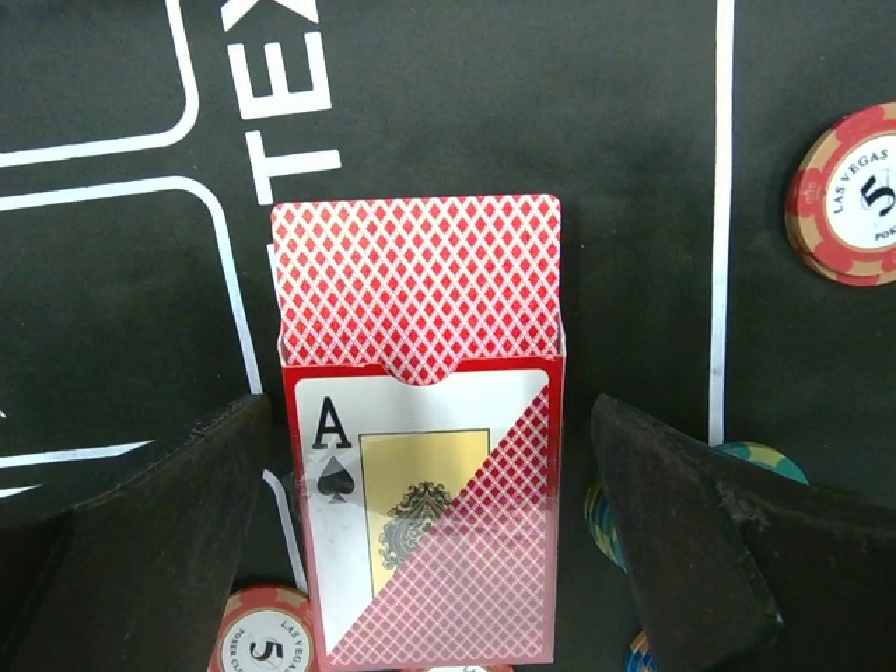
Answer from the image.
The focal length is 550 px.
If the robot's leftward approach in the camera view was meant to end in line with the red-and-cream round chip at pixel (x=847, y=196), which error did it make, stopped short or overshot?
=> overshot
If the next step is grabbing the red-and-cream round chip at pixel (x=847, y=196), which way, right or left in the camera image, should the gripper head?
=> right
